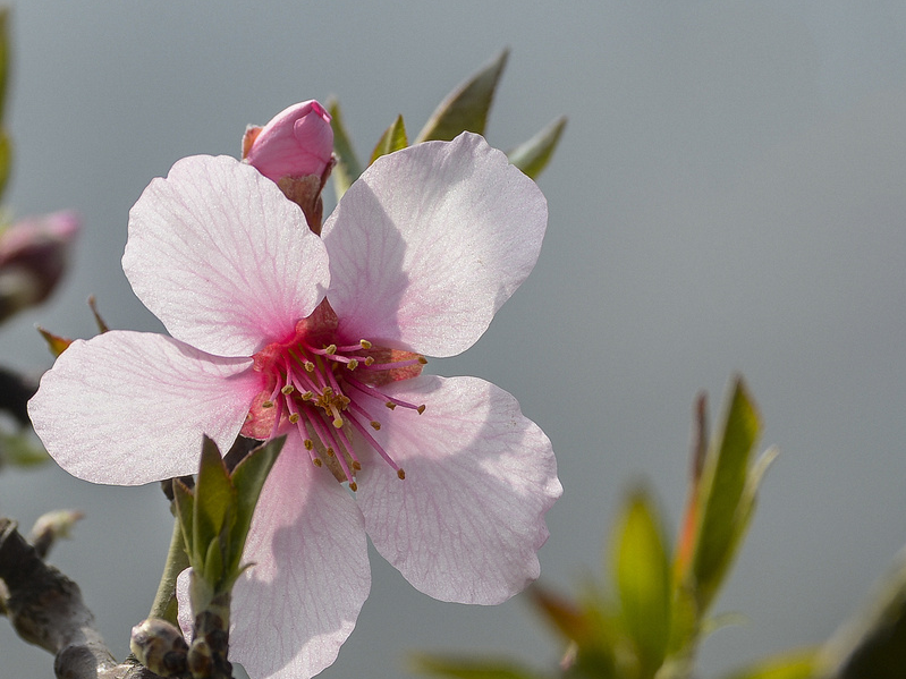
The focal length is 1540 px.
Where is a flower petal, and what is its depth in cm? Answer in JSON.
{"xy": [297, 577], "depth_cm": 11.7}
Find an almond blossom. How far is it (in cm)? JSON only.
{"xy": [327, 383], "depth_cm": 12.1}
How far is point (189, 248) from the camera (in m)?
0.113
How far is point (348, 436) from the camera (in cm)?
12.5
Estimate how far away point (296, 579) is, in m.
0.117
